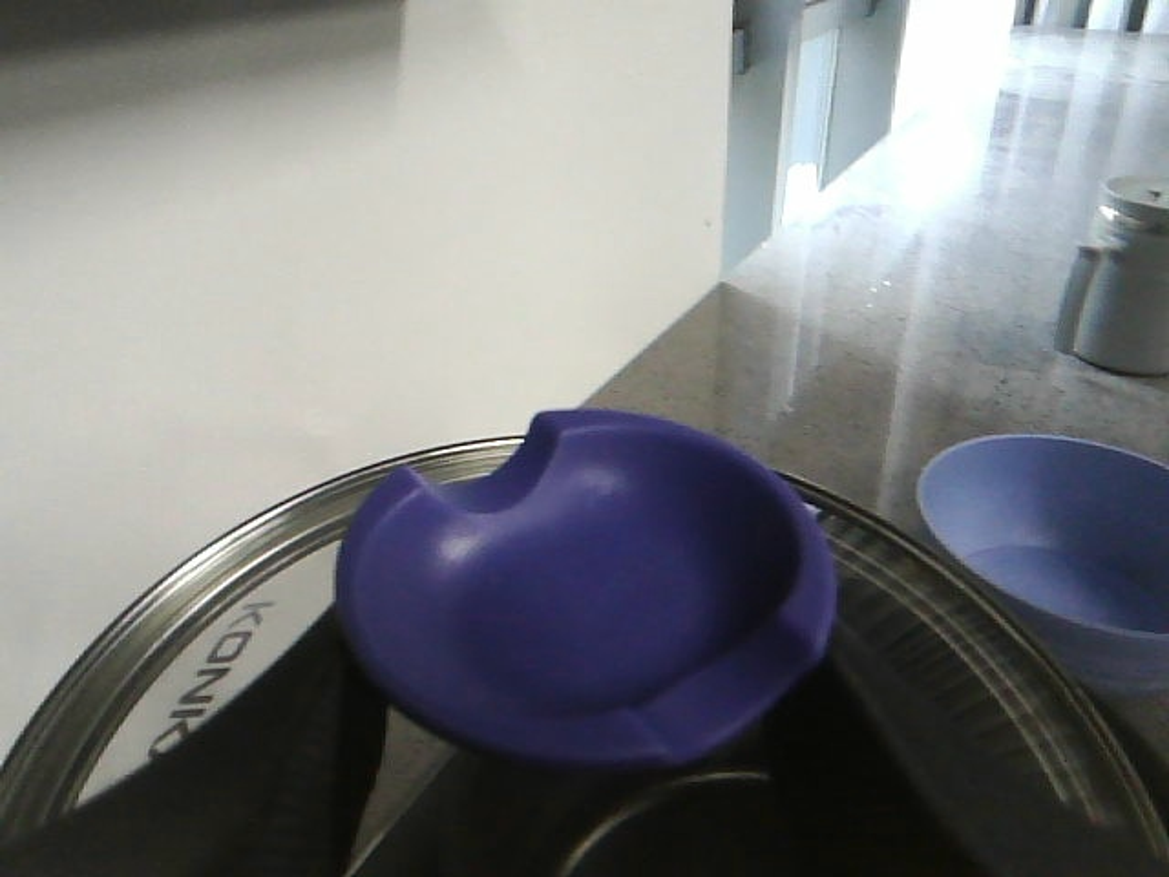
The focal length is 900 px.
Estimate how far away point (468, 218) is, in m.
0.468
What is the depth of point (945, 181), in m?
1.035
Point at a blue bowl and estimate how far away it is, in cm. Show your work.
Location: (607, 603)
Edges: (336, 581), (833, 594)
Span in pixels = √((833 - 336)² + (594 - 581)²) = 497 px
Actual span ≈ 5.8 cm
Depth = focal length × actual span / span in pixels = 900 × 5.8 / 497 = 10.5 cm
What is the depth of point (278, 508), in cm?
18.3
